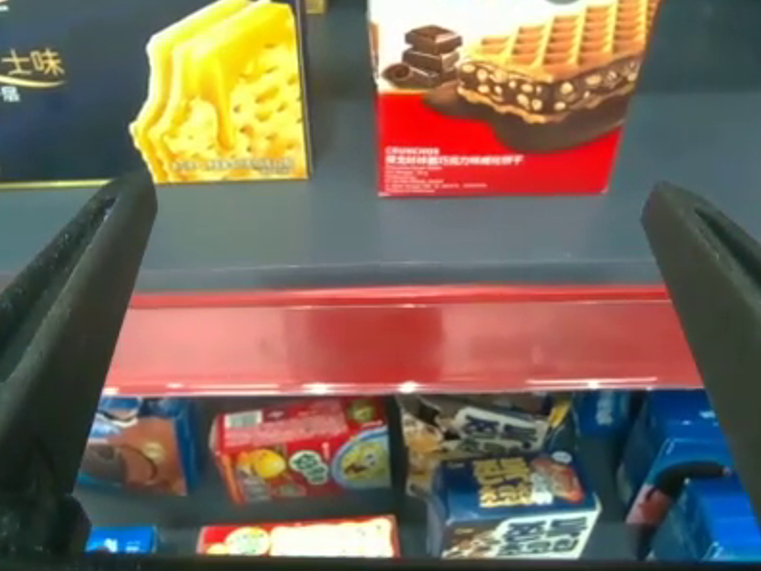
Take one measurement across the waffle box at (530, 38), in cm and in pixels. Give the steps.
Real span ≈ 10.0 cm
Edges: (371, 38), (650, 38)
Apparent span = 650 - 371 = 279 px
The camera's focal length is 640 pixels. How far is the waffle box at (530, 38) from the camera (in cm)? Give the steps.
Distance from the camera = focal length * real span / apparent span = 640 * 10.0 / 279 = 22.9 cm
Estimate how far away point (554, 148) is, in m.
0.256
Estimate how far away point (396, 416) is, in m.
0.558
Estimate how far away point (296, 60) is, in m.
0.245
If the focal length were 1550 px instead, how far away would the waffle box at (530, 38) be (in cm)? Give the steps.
Distance from the camera = focal length * real span / apparent span = 1550 * 10.0 / 279 = 55.6 cm
